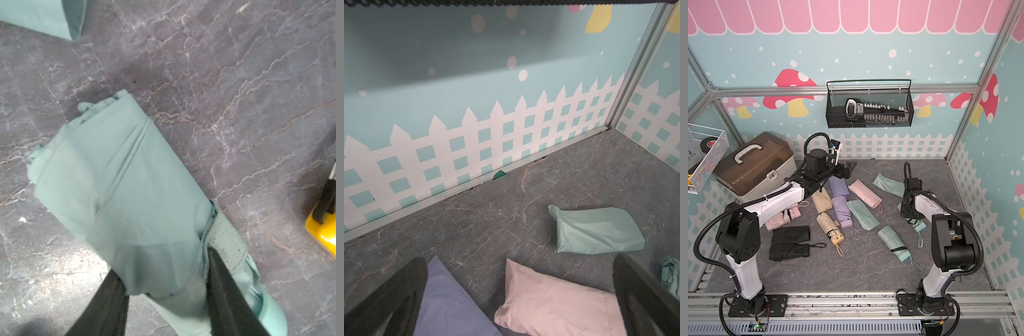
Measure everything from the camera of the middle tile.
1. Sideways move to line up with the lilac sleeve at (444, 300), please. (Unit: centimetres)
For the lilac sleeve at (444, 300): 9.9 centimetres left.
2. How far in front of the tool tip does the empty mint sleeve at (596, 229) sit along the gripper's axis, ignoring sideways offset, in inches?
7.8 inches more.
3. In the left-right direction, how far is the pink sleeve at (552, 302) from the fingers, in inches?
Something like 1.9 inches right.
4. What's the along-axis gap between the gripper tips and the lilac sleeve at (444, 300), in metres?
I'd say 0.085 metres.
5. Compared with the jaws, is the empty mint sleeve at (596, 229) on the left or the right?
Looks like right.
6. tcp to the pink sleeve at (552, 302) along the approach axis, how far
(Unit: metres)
That'd be 0.086 metres.
